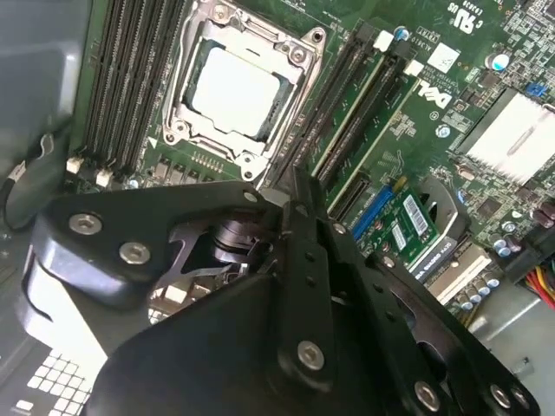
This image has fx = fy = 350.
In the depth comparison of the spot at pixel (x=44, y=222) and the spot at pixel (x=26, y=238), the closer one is the spot at pixel (x=44, y=222).
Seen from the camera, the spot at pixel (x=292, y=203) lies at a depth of 12.9 centimetres.
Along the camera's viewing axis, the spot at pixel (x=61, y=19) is 17.4 centimetres out.
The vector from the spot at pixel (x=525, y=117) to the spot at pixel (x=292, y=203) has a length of 15.1 centimetres.
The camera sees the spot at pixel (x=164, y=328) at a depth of 6.5 centimetres.
